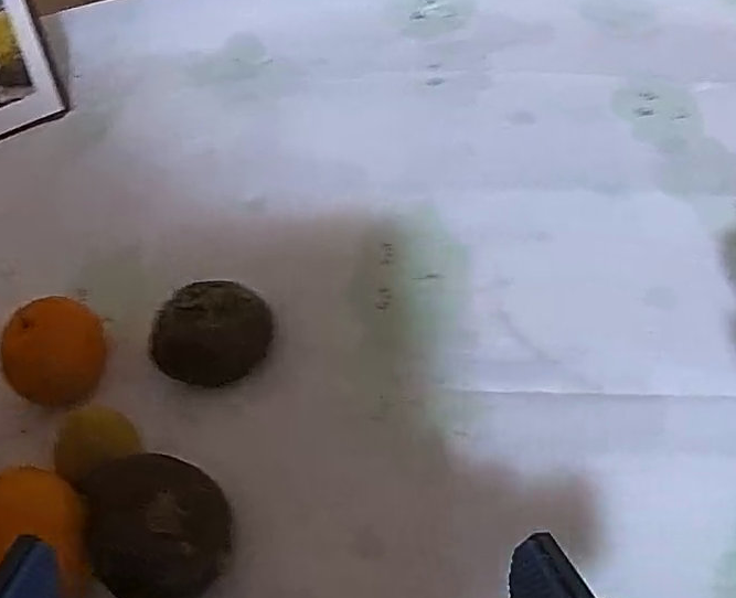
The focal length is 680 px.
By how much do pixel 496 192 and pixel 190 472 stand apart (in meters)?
0.163

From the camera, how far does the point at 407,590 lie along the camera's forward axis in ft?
0.550

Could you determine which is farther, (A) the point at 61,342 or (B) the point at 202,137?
(B) the point at 202,137

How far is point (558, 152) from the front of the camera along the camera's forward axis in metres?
0.280

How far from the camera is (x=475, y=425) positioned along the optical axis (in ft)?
0.656

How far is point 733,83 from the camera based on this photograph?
1.018 feet

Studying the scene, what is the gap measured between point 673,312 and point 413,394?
97mm

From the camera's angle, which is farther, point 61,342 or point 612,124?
point 612,124

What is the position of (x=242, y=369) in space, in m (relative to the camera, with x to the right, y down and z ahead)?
(-0.040, 0.022, 0.215)

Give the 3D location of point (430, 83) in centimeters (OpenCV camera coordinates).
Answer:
(3.3, -10.7, 32.6)

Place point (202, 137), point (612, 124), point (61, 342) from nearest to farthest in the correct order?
point (61, 342) < point (612, 124) < point (202, 137)

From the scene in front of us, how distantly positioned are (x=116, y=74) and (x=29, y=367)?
0.247m

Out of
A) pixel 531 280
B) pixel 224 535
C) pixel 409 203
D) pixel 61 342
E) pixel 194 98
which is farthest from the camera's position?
pixel 194 98

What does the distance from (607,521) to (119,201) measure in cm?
24.3

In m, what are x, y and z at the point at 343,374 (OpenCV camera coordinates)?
(-0.008, 0.024, 0.218)

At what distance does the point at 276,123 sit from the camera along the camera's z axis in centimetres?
31.9

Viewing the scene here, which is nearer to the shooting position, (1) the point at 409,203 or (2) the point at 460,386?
(2) the point at 460,386

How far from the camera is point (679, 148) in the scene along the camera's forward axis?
0.910 ft

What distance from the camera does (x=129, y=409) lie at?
217 millimetres

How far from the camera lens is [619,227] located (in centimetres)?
24.8

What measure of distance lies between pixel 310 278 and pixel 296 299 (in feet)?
0.035

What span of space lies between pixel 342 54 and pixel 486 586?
0.937 feet

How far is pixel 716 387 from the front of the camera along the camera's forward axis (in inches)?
7.78
